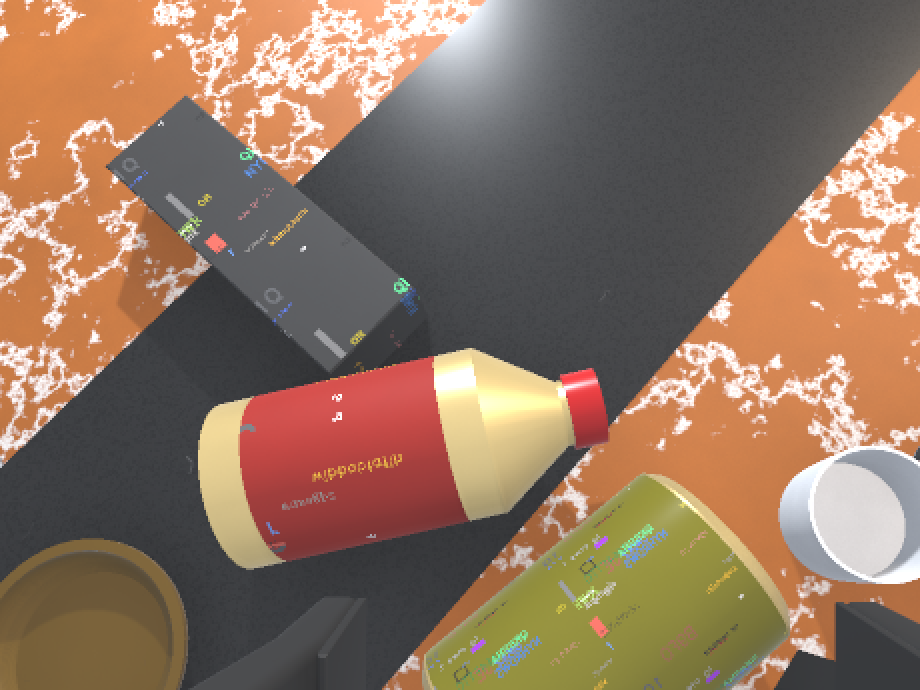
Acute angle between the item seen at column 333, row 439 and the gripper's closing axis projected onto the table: 12°
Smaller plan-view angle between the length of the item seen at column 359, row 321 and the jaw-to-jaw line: 42°
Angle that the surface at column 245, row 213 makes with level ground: 0°
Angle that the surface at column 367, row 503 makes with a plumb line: 48°
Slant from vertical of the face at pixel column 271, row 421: 64°
